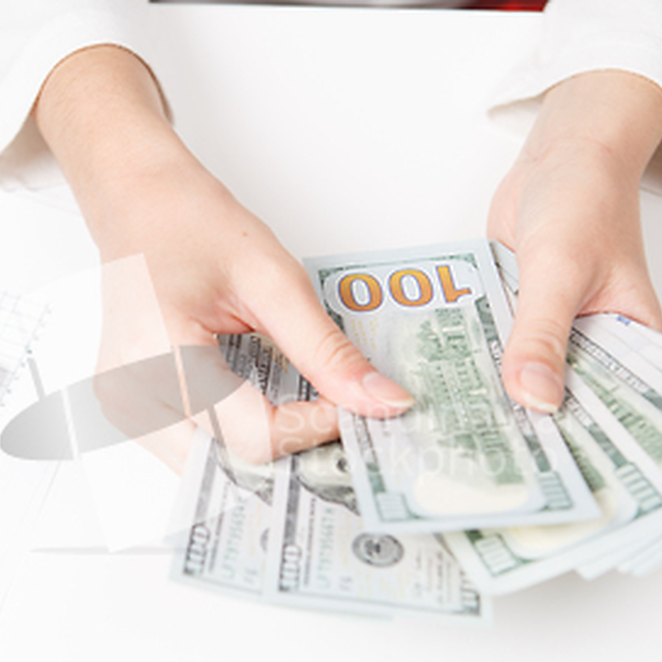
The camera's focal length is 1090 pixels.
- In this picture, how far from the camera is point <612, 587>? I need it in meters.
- Maybe 0.345 meters.
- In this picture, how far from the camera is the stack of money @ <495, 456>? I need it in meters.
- Maybe 0.332 meters.
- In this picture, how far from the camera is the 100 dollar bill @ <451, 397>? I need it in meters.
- Maybe 0.351 meters.
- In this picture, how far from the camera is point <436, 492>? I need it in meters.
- Maybe 0.320 meters.
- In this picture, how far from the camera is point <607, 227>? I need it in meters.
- Maybe 0.375 meters.
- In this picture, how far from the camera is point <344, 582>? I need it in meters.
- Maybe 0.317 meters.
